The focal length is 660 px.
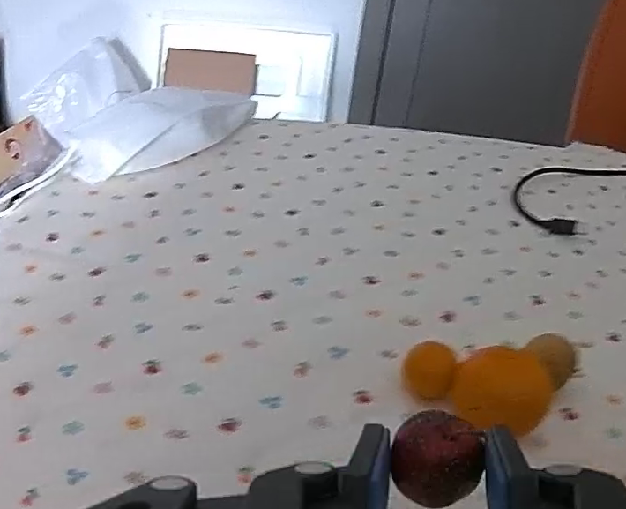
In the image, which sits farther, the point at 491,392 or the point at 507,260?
the point at 507,260

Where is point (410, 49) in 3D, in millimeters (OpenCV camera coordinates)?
(246, -548, 1685)

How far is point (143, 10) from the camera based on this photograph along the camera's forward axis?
5.370 feet

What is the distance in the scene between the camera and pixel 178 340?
29.0 centimetres

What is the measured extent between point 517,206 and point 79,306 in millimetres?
290

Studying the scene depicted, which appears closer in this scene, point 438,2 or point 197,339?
point 197,339

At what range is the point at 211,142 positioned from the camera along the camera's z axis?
17.96 inches

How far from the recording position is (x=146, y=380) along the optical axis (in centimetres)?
26.6

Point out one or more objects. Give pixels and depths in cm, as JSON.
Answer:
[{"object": "white bag", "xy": [159, 129], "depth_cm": 42.2}, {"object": "flowered tablecloth", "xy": [238, 314], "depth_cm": 30.9}, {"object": "small dark red fruit", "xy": [438, 455], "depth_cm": 12.8}]

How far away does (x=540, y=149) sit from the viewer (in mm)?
540

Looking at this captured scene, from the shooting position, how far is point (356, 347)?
0.294 meters

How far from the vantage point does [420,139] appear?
52.8cm

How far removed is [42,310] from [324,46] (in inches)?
58.97

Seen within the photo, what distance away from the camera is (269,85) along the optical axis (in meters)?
1.727

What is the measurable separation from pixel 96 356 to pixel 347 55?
1.548 meters

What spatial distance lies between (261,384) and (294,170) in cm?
21.3

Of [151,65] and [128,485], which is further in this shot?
[151,65]

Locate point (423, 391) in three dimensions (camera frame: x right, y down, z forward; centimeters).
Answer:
(4.5, 5.6, 26.3)
